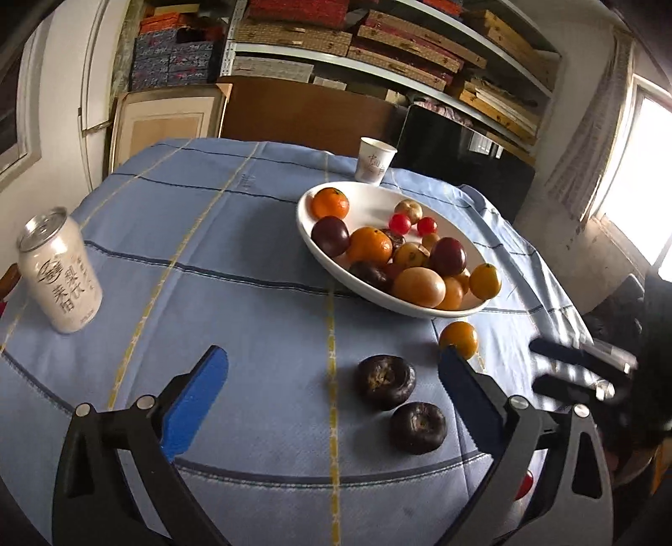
Say the depth of the paper cup at <375, 162>. Use cm. Answer in a sentence.
It's 44.2 centimeters away.
please estimate depth for the white bowl at <305, 232>
Use cm. Tell me briefly.
Roughly 24.1 centimeters from the viewpoint.
Is the spot at <509, 380> nearer than 13 centimeters to the camera or not?
nope
Which is farther out, the spot at <131, 140> or the spot at <472, 450>? Tell me briefly.
the spot at <131, 140>
